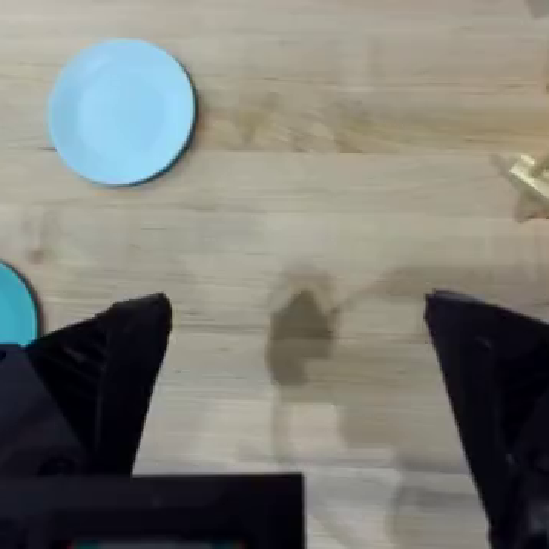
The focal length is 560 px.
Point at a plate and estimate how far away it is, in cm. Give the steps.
Location: (123, 98)
Edge pixels: (49, 112), (193, 112)
Size in the image = 193 - 49 = 144 px
Real size ~ 11.4 cm
Distance from the camera = focal length * real size / size in the image = 560 * 11.4 / 144 = 44.3 cm
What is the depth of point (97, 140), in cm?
43.0
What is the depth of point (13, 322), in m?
0.423
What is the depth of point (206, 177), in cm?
42.3
